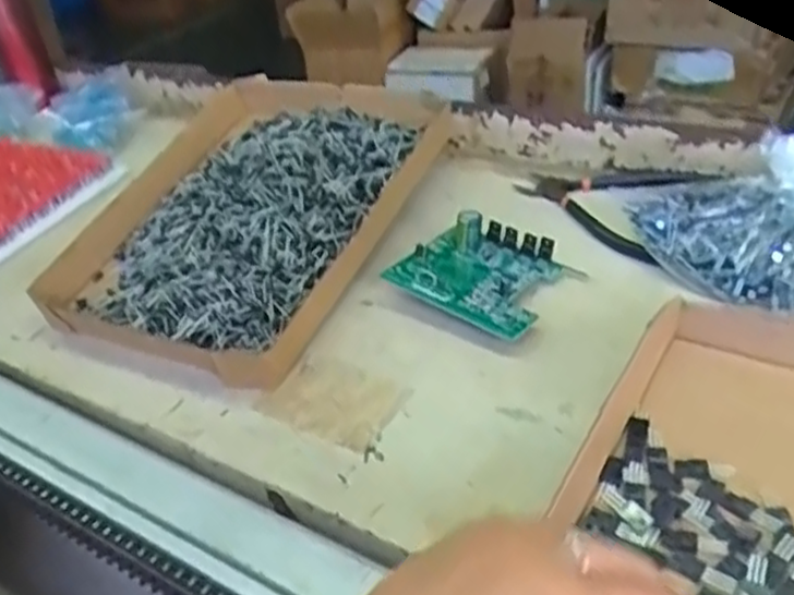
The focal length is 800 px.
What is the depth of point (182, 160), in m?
0.64
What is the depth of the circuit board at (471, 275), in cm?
55.4
